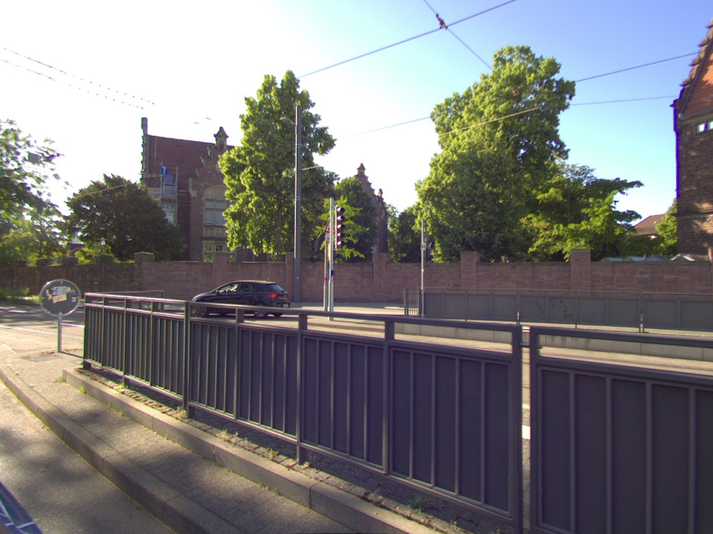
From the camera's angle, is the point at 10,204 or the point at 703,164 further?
the point at 10,204

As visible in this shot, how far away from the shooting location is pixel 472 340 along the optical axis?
441 inches

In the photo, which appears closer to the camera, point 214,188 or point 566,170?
point 566,170

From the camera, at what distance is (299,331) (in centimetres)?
1330

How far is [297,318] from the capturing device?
17379mm

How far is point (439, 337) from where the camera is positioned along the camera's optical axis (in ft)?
38.2

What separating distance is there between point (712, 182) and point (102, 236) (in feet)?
143

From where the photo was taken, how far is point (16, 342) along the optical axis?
10417 millimetres

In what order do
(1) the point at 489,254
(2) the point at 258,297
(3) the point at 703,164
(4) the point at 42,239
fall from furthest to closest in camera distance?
1. (4) the point at 42,239
2. (3) the point at 703,164
3. (1) the point at 489,254
4. (2) the point at 258,297

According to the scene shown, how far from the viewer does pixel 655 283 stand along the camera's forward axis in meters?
18.4

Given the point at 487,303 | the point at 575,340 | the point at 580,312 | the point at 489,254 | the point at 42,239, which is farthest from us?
the point at 42,239

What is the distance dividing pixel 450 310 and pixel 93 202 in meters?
33.4

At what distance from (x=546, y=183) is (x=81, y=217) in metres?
34.3

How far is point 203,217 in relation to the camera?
4810cm

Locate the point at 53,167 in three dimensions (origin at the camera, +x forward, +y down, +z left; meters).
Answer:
(33.47, -7.43, 23.35)

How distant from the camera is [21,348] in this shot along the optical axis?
921 centimetres

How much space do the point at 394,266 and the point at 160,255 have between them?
1040 inches

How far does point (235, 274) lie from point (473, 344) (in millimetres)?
16745

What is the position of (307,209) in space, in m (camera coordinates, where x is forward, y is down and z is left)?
(34.06, -4.29, 3.76)

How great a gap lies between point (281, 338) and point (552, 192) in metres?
22.4

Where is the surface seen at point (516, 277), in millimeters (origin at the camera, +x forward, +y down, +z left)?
(20933, 474, -7440)

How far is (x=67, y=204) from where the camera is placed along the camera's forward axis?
114ft

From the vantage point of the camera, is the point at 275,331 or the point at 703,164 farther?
the point at 703,164
